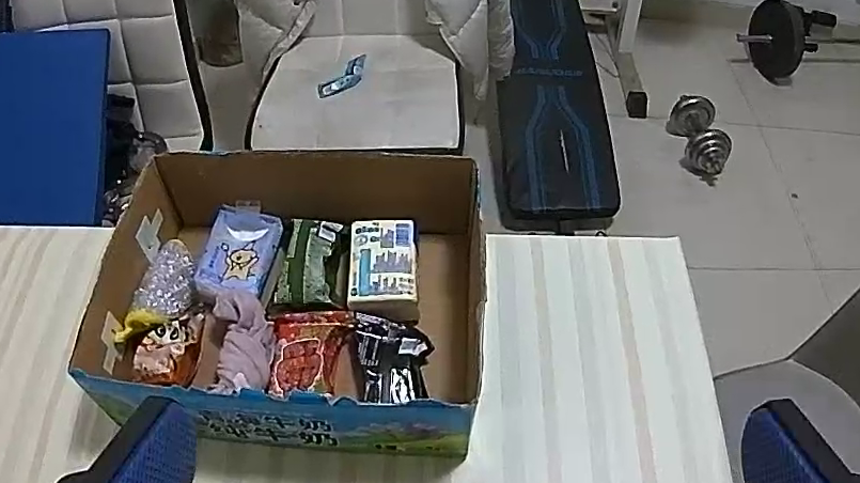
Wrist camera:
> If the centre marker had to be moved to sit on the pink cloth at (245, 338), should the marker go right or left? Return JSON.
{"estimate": "left"}
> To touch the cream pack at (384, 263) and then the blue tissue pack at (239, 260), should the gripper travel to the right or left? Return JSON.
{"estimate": "left"}
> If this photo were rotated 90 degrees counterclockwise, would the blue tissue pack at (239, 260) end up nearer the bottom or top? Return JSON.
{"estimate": "bottom"}
